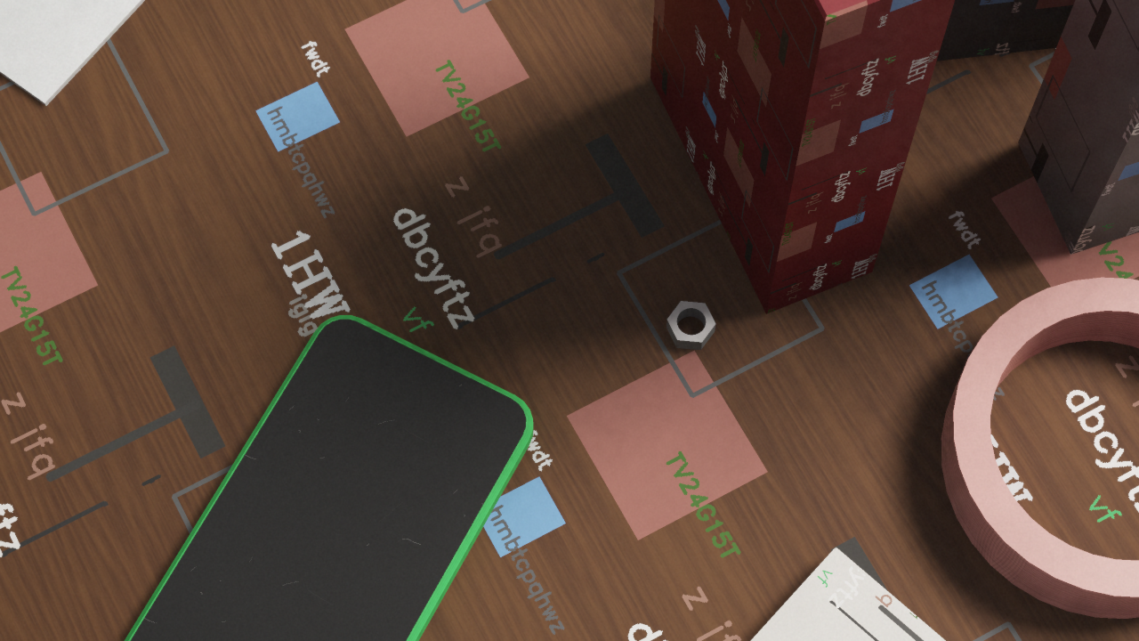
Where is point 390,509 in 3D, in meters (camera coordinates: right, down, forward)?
(-0.052, 0.055, 0.649)

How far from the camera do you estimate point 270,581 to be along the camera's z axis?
0.641 m

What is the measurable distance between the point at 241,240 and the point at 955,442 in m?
0.227

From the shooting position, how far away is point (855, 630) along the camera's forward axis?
0.633 metres

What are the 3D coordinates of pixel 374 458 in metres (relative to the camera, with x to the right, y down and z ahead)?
(-0.058, 0.041, 0.655)

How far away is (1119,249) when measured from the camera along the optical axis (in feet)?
2.256

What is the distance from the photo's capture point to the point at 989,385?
0.646 metres

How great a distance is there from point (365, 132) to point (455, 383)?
9.3 centimetres

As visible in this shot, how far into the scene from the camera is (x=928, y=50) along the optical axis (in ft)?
1.811

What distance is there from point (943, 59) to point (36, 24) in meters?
0.292

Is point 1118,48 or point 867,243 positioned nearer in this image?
point 1118,48

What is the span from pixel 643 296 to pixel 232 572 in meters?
0.150

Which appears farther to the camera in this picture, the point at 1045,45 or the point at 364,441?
the point at 1045,45

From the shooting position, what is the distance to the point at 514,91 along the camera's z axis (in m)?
0.710

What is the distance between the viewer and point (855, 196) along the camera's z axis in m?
0.621

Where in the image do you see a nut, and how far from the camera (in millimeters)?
(690, 312), 677 millimeters

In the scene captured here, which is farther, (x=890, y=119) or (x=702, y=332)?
(x=702, y=332)

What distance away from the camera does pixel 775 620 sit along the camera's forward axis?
2.080 feet
